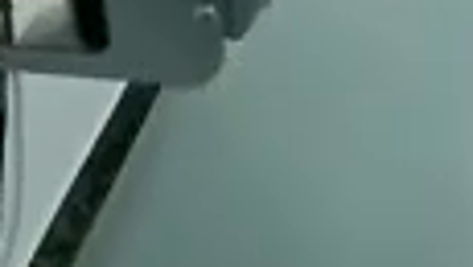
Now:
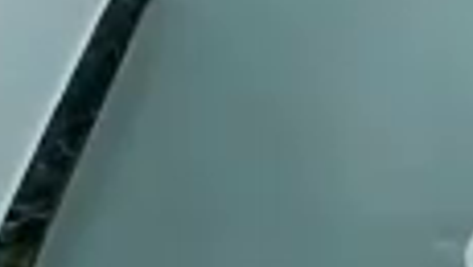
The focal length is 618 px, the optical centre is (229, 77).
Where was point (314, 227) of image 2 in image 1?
out of view
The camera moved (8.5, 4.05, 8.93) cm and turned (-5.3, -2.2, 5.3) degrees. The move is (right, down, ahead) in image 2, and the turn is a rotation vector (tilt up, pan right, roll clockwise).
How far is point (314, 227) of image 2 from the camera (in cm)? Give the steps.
Match in image 1: out of view, so can't triangulate
Estimated depth ≈ 76.5 cm
